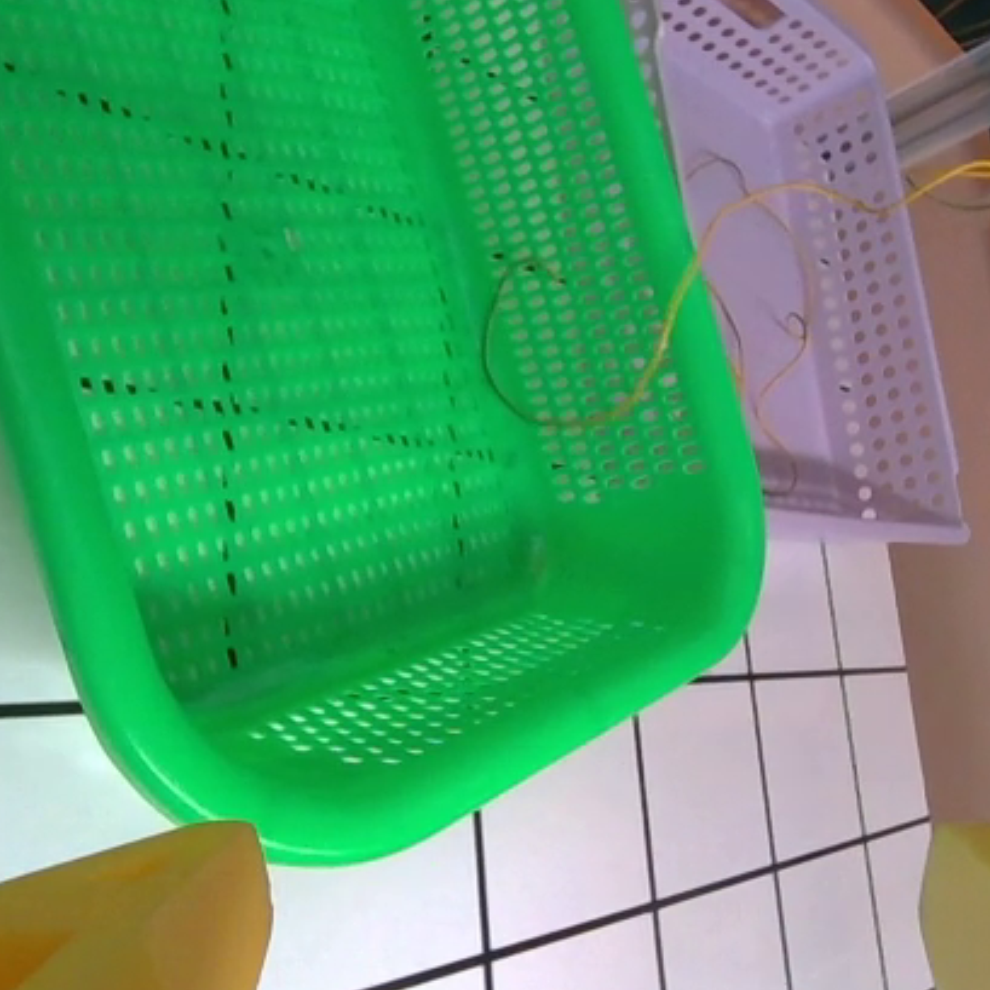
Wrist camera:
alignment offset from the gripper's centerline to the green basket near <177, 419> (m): 0.135 to the left / 0.038 down
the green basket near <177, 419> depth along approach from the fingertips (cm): 22.5
